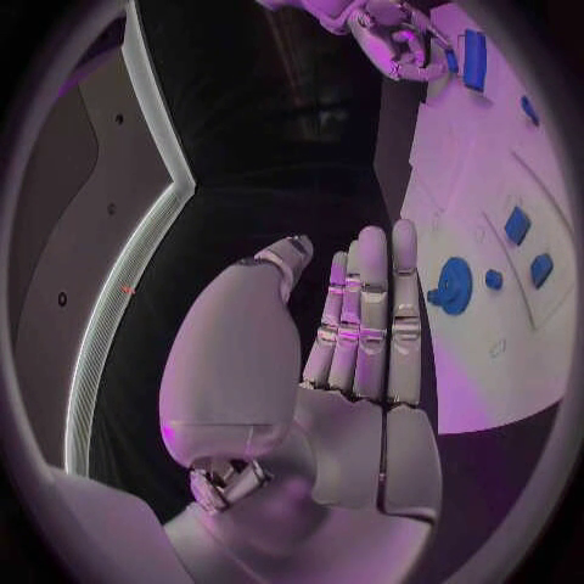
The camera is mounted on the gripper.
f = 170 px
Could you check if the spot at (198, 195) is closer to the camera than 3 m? Yes
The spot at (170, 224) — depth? 1.33 m or so.
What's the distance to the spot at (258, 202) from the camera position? The spot at (258, 202) sits about 1.10 m away.
